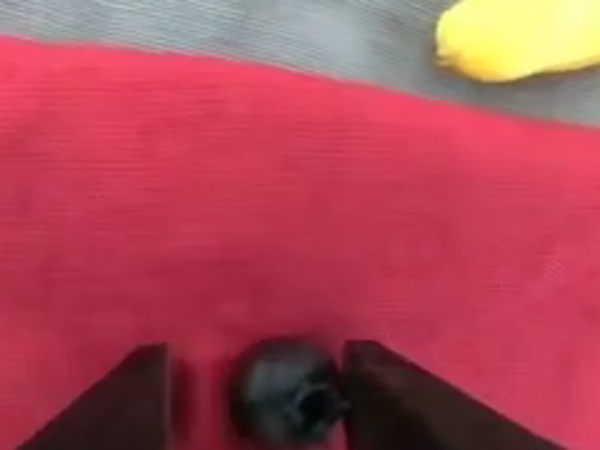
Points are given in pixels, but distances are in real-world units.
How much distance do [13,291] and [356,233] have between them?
45mm

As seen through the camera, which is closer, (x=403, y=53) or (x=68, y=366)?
(x=68, y=366)

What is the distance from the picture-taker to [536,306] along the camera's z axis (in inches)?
4.57

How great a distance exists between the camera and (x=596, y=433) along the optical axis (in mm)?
119

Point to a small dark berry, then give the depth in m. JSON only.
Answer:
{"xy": [288, 396], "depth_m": 0.102}

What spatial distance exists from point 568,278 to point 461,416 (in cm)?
4.2

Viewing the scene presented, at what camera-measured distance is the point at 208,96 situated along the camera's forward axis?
105mm

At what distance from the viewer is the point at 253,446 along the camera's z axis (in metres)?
0.105

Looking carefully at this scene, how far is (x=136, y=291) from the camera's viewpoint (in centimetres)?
9.9

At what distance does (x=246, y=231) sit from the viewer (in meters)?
0.104

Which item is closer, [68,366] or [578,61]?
[68,366]

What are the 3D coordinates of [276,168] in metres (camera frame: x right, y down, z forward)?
(-0.003, -0.007, 0.106)

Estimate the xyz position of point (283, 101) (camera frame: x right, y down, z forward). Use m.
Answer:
(-0.003, -0.016, 0.108)

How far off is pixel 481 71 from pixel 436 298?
0.106 feet

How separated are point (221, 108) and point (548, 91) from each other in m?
0.050

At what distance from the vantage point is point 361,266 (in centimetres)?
11.0

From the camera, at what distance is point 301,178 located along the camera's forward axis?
107mm
